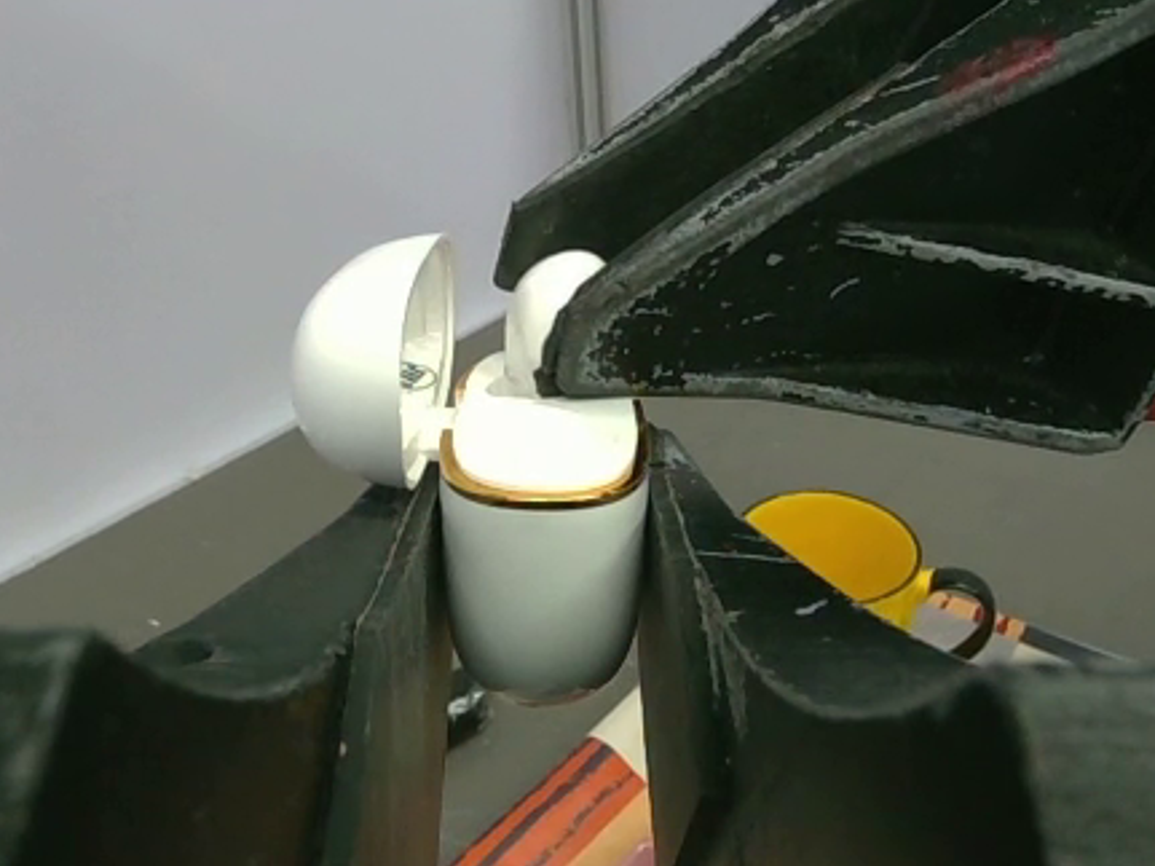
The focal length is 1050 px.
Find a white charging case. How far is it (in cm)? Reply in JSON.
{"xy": [539, 481], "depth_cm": 10.7}
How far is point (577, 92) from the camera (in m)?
1.030
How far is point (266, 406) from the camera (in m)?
0.841
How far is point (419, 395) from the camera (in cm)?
12.8
